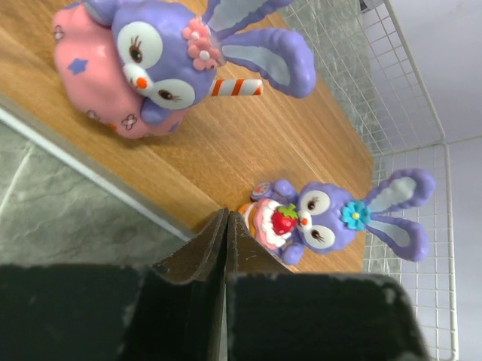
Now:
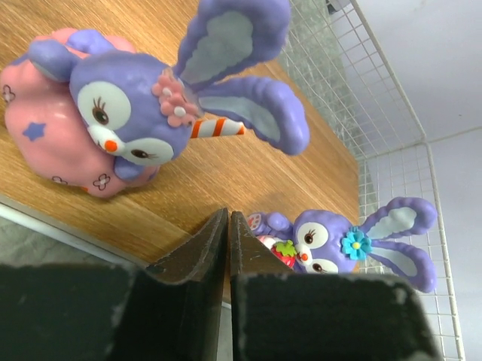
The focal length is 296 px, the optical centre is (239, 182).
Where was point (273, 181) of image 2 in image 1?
[285, 159]
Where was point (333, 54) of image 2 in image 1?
[360, 51]
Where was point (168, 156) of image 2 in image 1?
[190, 99]
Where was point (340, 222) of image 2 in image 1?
[343, 194]
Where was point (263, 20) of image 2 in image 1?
out of view
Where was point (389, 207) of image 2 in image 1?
[391, 179]
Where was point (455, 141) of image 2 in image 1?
[477, 147]
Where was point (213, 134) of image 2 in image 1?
[232, 92]
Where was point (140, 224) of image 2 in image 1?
[158, 173]
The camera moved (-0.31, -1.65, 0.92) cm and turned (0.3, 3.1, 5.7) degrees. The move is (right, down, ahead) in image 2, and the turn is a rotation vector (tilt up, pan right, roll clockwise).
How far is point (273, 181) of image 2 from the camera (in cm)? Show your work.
In image 1: (285, 159)
Lens distortion: small
Without the rotation = (285, 159) rotated by (-0.3, -3.1, -5.7) degrees = (266, 157)
Parallax in y = 157 − 181 = -24 px
Pixels from centre = 157 − 182 = -25 px
Depth = (focal length × move down − pixels from centre × move ahead) / parallax = (296 × (-1.65) − (-25) × 0.92) / (-24) = (-488.4 − (-23)) / (-24) = -465.4 / (-24) = 19.4 cm
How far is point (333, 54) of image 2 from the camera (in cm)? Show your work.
In image 1: (360, 51)
Lens distortion: small
Without the rotation = (360, 51) rotated by (-0.3, -3.1, -5.7) degrees = (328, 45)
Parallax in y = 45 − 54 = -9 px, too small to triangulate
Depth by eye ≈ 39.5 cm
